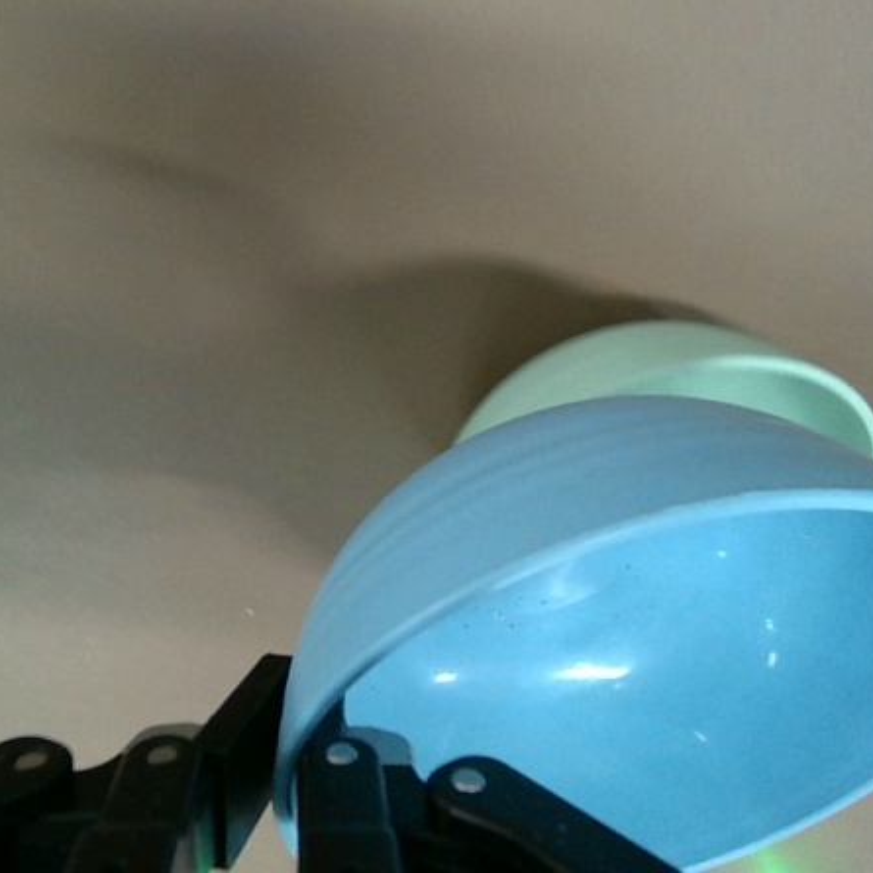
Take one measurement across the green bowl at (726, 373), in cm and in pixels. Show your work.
True span: about 10.1 cm
Opposite edges: (505, 378), (860, 395)
Span in pixels = sqrt((860 - 505)^2 + (395 - 378)^2) = 355 px
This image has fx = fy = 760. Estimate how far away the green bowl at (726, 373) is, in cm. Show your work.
Depth = focal length * true span / span in pixels = 760 * 10.1 / 355 = 21.6 cm
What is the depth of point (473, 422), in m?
0.251
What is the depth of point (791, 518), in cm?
15.3
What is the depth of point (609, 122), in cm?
20.5
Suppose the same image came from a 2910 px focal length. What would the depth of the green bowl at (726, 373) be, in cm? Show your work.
Depth = focal length * true span / span in pixels = 2910 * 10.1 / 355 = 82.8 cm
